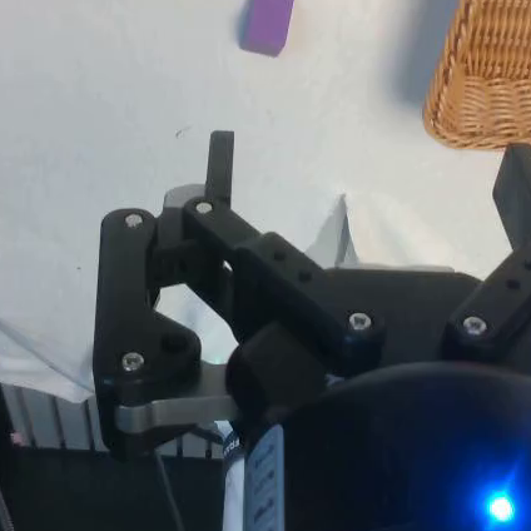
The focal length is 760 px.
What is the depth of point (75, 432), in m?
1.005
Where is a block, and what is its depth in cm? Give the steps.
Location: (267, 15)
Endpoints: (248, 13), (288, 22)
Apparent size = √((288 - 248)² + (22 - 13)²) = 41 px
True size ≈ 2.9 cm
Distance = focal length × true size / apparent size = 760 × 2.9 / 41 = 53.8 cm
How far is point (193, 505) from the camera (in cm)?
102.9
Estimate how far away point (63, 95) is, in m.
0.622
